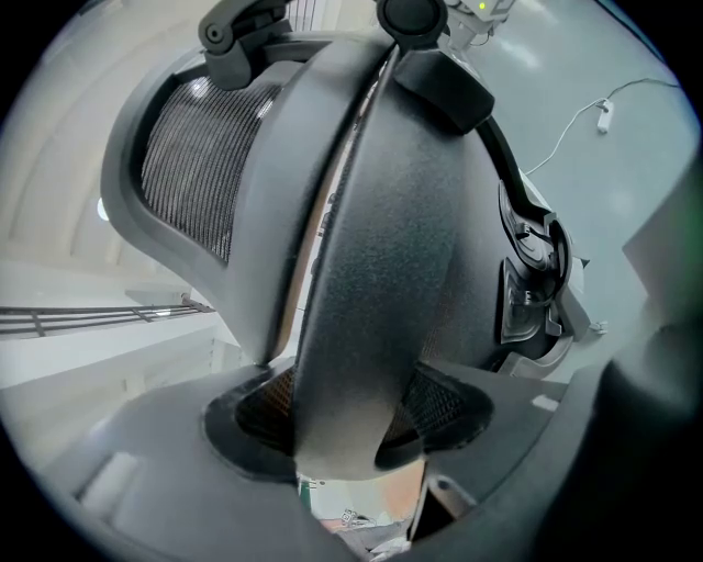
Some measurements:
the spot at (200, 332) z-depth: 1.54 meters.
